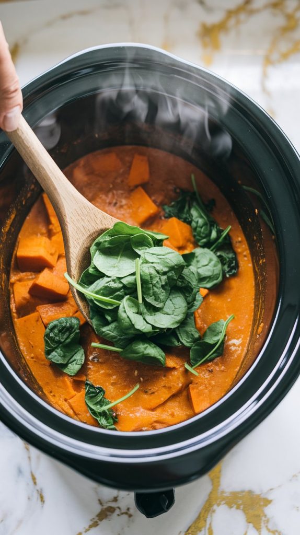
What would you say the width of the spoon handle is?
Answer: 0.020 m
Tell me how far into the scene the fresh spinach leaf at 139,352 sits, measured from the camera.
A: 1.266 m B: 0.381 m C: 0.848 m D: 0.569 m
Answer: D
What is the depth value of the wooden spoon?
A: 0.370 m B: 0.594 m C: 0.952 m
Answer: B
